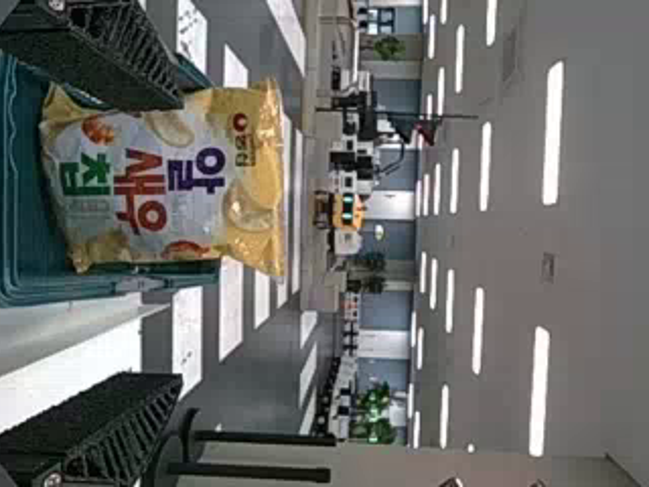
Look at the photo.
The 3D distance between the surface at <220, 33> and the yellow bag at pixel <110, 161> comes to 295 centimetres.
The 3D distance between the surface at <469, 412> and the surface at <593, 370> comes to 390 centimetres.
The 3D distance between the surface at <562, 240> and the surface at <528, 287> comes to 89 centimetres.
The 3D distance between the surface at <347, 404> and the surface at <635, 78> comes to 849 centimetres.
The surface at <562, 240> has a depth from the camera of 366 centimetres.
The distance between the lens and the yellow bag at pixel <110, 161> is 41 centimetres.
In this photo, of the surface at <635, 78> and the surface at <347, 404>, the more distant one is the surface at <347, 404>.
